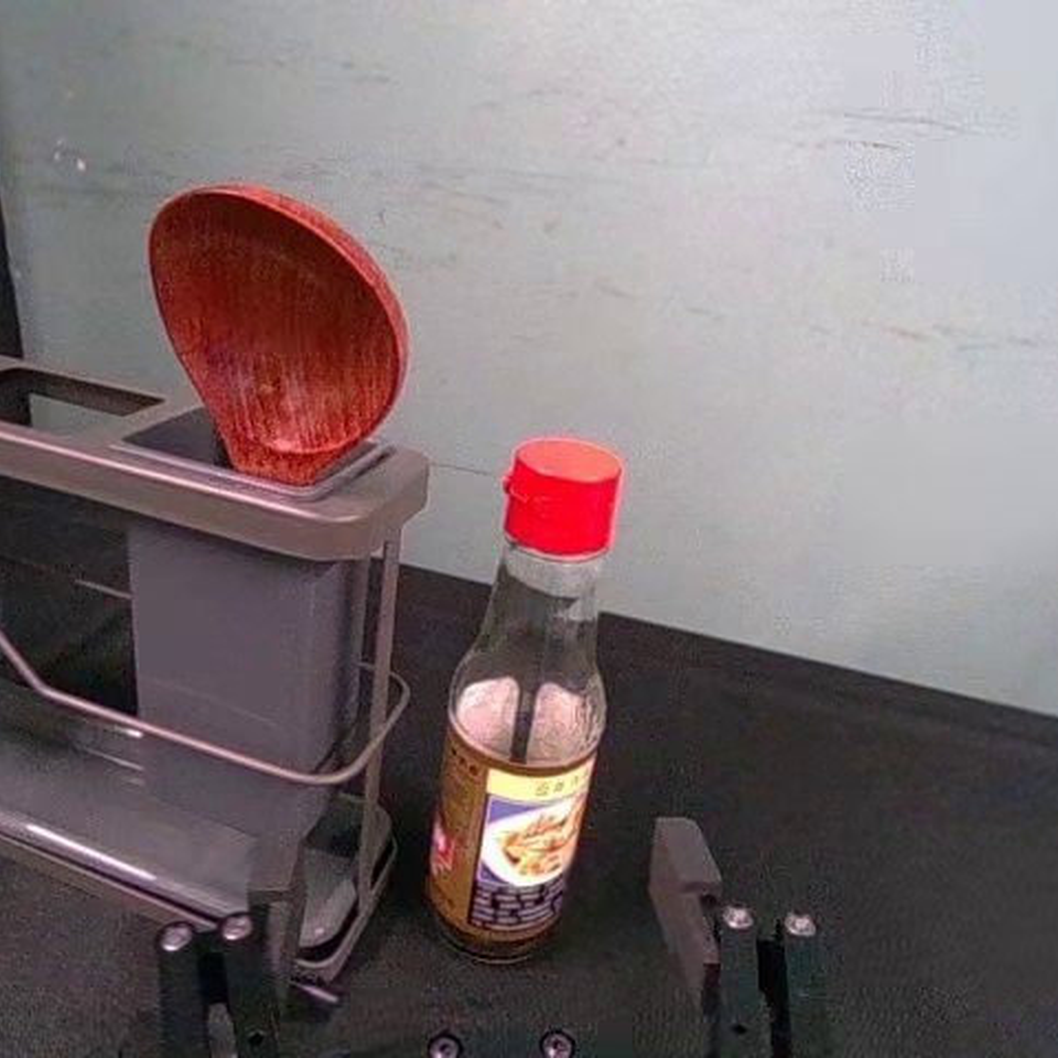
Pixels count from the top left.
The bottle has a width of 4.5 centimeters.
